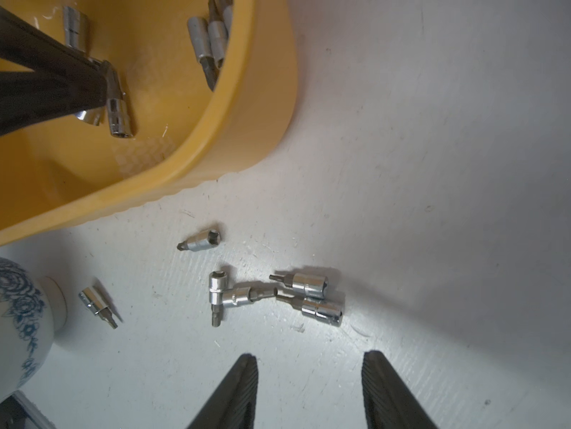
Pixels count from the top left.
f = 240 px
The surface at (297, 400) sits 140 mm from the camera.
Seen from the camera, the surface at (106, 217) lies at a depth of 176 mm.
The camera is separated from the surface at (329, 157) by 122 mm.
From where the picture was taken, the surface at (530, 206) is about 98 mm away.
